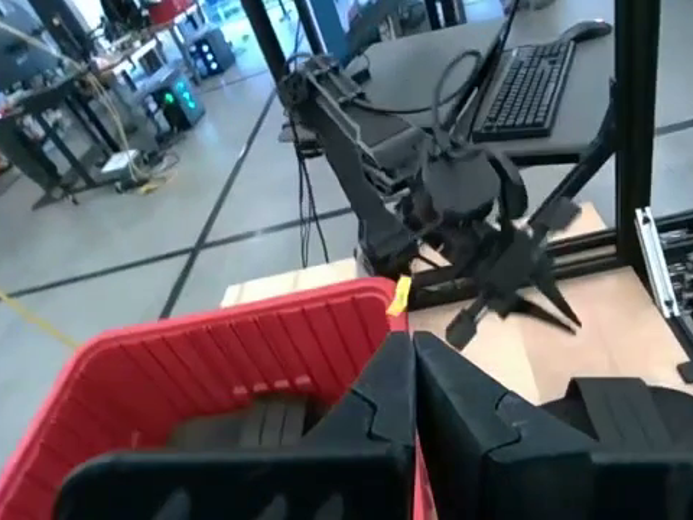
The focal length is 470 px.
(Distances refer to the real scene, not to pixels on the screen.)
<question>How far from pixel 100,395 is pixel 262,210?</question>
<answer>roughly 2.69 m</answer>
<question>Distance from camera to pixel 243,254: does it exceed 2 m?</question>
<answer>yep</answer>
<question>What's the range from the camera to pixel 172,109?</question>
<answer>roughly 5.21 m</answer>
